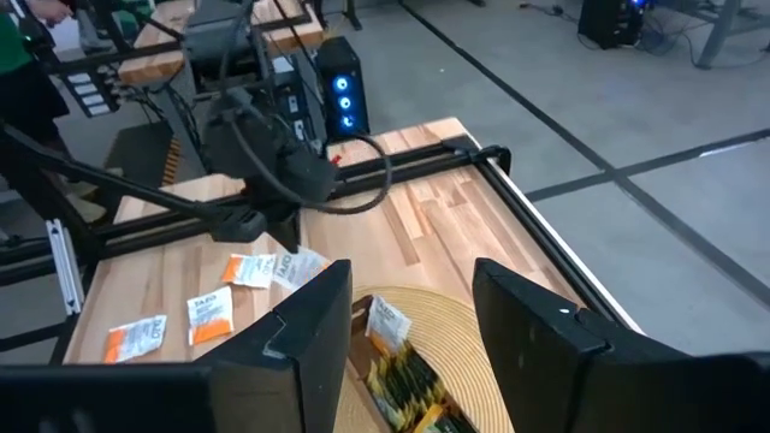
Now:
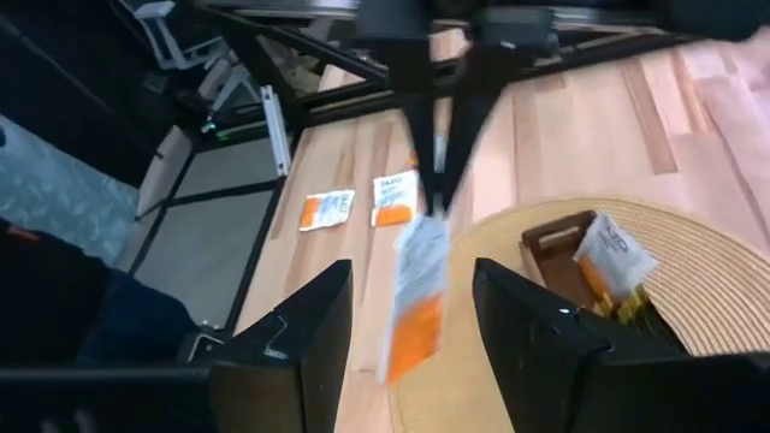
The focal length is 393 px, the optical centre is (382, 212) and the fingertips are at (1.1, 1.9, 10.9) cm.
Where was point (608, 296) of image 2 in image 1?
[388, 352]
